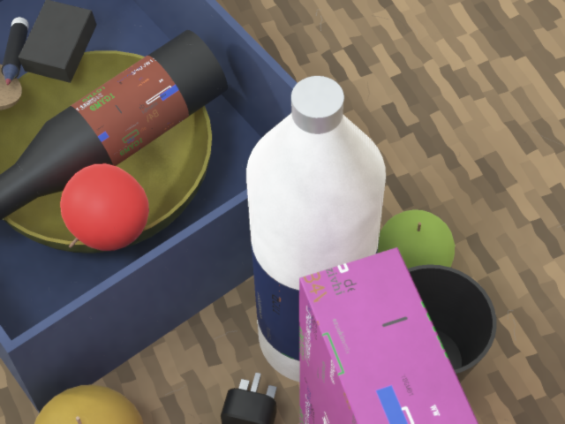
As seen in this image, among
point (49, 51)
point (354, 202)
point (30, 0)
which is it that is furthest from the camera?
point (30, 0)

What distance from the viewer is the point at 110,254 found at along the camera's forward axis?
3.099 feet

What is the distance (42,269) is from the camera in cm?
93.8

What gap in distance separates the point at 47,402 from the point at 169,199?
0.20 metres

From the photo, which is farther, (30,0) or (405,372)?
(30,0)

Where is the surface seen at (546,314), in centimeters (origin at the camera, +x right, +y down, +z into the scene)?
(21.4, 8.3, 91.3)

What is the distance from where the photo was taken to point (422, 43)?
3.491 feet

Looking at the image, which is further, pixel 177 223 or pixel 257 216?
pixel 177 223

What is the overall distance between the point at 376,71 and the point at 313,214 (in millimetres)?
396

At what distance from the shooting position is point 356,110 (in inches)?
40.30

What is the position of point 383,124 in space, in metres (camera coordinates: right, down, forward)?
(0.091, -0.079, 1.015)

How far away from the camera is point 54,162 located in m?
0.87

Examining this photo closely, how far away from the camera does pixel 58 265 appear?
0.94 metres

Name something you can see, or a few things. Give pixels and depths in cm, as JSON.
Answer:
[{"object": "charger", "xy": [249, 405], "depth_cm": 83.6}, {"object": "marker", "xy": [14, 49], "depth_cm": 96.8}]

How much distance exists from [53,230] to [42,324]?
0.17m

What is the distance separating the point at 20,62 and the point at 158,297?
9.96 inches

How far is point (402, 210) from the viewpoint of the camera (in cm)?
96.7

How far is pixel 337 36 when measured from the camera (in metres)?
1.07
